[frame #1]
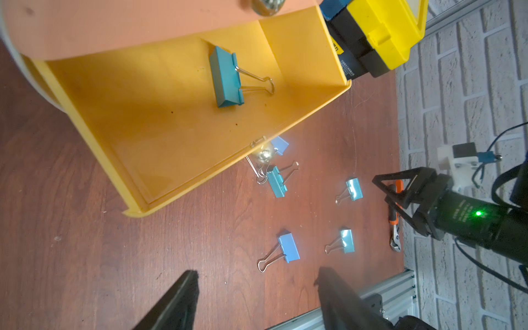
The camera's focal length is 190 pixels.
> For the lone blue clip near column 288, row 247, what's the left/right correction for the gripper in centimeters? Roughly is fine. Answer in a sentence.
That's 5 cm right.
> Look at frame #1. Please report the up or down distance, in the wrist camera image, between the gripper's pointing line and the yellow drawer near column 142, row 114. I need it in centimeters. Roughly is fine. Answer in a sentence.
That's 5 cm up, gripper frame.
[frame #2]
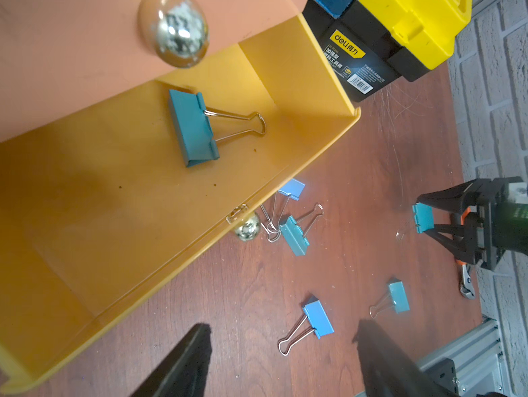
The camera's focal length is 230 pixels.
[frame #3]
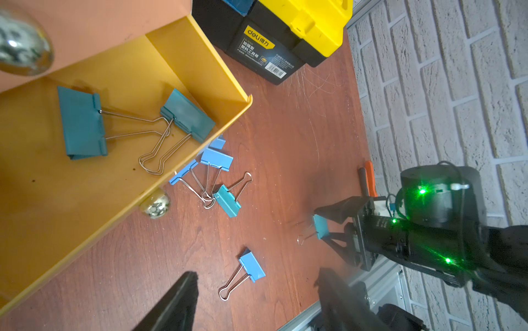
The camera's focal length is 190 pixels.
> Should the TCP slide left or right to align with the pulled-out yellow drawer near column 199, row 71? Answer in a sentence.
Pretty sure it's left.
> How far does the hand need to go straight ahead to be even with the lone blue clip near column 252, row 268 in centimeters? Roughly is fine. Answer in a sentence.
It's 16 cm.
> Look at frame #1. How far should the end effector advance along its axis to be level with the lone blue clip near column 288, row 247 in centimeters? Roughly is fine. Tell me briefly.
18 cm more.
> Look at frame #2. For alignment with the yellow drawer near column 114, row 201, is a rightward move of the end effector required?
no
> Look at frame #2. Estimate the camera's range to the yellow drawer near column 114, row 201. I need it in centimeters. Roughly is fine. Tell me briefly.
16 cm.
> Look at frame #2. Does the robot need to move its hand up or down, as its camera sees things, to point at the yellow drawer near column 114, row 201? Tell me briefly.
Up.
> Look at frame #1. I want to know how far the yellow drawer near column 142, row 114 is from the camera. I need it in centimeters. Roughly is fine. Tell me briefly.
16 cm from the camera.
